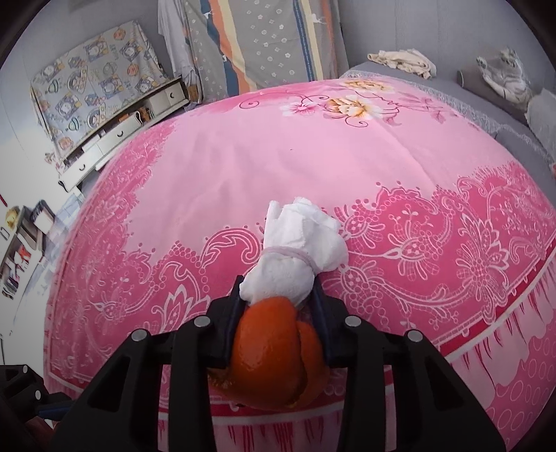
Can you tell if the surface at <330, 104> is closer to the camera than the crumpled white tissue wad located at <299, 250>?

no

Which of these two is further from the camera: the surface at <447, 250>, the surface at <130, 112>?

the surface at <130, 112>

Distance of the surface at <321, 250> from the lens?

around 11.3 centimetres

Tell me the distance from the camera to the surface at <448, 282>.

around 10.2 centimetres

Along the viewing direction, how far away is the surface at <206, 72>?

around 185.2 centimetres

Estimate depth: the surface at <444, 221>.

around 12.9 centimetres

